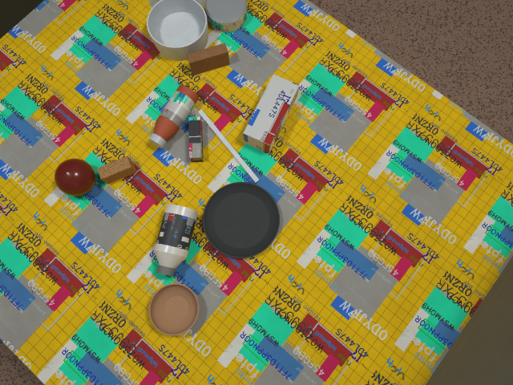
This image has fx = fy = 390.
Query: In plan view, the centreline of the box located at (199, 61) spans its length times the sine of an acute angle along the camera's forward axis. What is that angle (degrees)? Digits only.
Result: 18
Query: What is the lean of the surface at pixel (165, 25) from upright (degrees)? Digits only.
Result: 90
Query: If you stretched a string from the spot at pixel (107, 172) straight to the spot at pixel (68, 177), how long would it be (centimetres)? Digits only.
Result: 6.5
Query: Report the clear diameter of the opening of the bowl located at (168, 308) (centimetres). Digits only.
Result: 7.9
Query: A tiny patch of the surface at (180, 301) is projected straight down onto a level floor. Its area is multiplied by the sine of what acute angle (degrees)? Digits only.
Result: 89
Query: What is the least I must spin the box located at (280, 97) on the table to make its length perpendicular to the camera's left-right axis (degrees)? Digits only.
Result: 25
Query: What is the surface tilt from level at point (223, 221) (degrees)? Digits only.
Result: 0
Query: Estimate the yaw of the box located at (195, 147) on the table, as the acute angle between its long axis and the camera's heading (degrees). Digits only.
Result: 4
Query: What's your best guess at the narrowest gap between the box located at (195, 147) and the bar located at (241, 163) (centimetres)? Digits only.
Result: 0.6
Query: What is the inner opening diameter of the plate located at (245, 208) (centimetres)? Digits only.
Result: 13.4
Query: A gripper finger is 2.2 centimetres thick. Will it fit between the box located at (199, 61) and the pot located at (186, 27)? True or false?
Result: false
